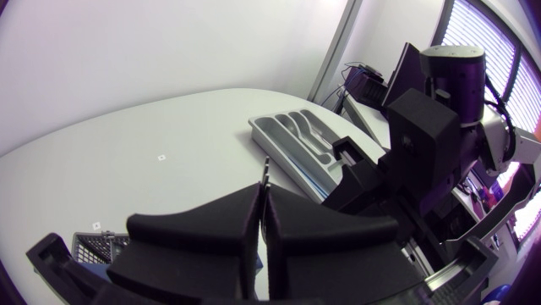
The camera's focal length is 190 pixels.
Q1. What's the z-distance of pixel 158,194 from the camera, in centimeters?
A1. 34 centimeters

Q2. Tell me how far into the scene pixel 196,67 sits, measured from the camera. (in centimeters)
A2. 64 centimeters

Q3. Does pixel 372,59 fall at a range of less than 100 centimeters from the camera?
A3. no

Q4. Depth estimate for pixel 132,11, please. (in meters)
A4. 0.35 meters

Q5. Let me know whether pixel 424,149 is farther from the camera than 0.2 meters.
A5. no

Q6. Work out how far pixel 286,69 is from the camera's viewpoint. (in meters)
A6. 1.01 meters

